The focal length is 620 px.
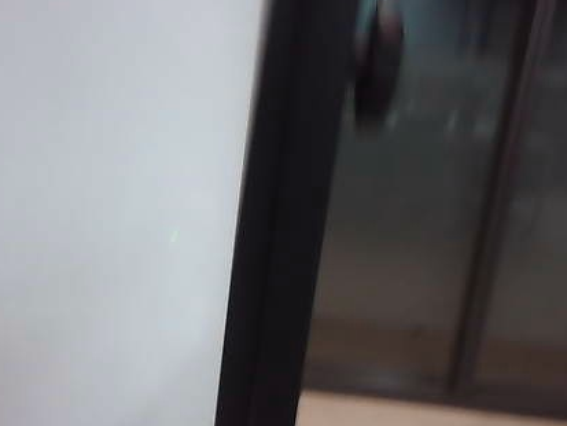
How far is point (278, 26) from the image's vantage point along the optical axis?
227 mm

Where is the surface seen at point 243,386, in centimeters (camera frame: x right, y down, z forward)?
(-1.8, 7.7, 27.5)

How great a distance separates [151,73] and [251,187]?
0.197 feet

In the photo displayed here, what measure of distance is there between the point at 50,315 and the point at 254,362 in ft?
0.305

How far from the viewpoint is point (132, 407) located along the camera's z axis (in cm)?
28.7

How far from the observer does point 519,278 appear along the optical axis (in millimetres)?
1982

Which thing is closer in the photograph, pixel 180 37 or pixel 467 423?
pixel 180 37

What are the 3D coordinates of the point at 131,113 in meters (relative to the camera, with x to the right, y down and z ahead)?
(-0.061, -0.040, 0.255)

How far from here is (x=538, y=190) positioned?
1.906 metres

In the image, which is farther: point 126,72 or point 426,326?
point 426,326

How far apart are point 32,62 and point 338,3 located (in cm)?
12.2

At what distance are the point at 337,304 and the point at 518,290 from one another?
585 millimetres

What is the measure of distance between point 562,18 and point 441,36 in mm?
341

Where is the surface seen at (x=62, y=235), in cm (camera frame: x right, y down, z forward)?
(-9.4, 1.0, 26.8)

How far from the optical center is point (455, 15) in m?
1.795

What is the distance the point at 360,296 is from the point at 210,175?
179.7 centimetres

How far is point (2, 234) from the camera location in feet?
0.883

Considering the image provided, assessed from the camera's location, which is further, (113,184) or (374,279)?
(374,279)

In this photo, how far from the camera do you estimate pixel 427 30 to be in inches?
71.06

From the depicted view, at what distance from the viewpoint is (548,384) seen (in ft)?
6.830

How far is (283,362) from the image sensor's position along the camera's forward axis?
0.859 ft
